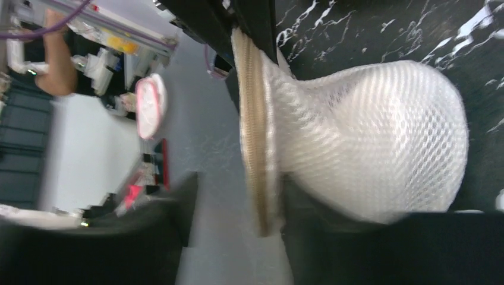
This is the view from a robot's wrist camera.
### Give the straight-line distance between the zipper located at (247, 53) and the tool tip.
6.7 cm

